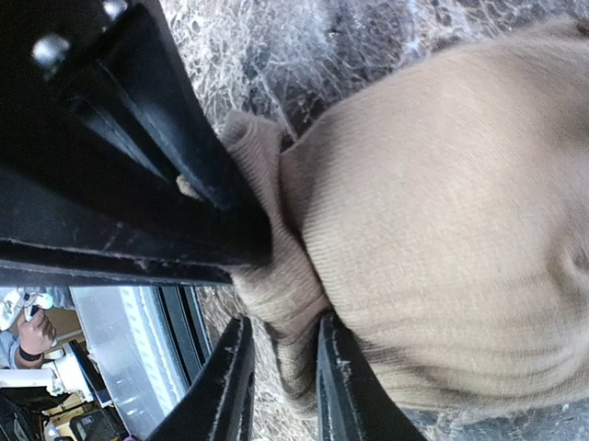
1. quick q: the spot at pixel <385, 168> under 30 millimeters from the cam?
No.
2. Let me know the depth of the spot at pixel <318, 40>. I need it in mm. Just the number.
77
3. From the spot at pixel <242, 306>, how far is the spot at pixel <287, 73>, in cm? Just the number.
8.8
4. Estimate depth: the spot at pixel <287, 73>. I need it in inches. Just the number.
3.4
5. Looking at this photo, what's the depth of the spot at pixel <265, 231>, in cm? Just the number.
7.5
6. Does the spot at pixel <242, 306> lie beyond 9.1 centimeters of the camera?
Yes.
